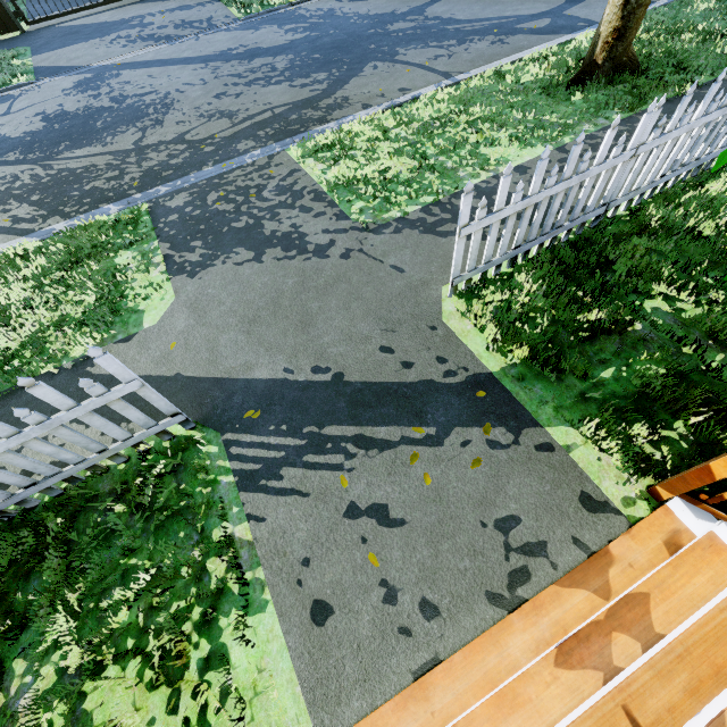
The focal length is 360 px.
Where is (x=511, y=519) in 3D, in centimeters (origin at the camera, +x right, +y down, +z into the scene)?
(102, 107, 249)

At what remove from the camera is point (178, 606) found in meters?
2.43

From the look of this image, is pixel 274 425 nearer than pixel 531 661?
No

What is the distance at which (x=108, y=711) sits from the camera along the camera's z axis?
7.14ft

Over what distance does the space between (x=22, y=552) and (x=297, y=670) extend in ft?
7.67

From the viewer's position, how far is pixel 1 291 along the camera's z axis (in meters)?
4.51

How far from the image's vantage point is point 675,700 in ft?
5.39

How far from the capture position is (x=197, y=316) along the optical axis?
13.0ft

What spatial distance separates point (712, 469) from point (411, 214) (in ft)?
12.3

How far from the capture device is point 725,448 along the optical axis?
253 centimetres

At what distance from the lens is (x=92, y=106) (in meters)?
7.68

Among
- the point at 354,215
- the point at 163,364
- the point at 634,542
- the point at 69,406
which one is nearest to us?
the point at 634,542

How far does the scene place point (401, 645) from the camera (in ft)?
7.17

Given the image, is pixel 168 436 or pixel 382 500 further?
pixel 168 436

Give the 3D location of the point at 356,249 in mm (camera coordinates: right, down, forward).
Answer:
(-87, -1342, 4273)

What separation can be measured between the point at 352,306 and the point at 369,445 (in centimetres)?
155

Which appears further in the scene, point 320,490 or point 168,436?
point 168,436

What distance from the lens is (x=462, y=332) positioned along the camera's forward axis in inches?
136

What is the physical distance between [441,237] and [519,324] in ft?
5.05

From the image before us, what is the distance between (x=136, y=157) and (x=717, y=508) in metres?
8.52

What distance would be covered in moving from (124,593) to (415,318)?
3161 millimetres

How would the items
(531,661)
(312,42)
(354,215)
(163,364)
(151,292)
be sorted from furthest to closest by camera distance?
(312,42) → (354,215) → (151,292) → (163,364) → (531,661)

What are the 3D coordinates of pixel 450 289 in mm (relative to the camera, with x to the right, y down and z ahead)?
(867, -742, 3627)
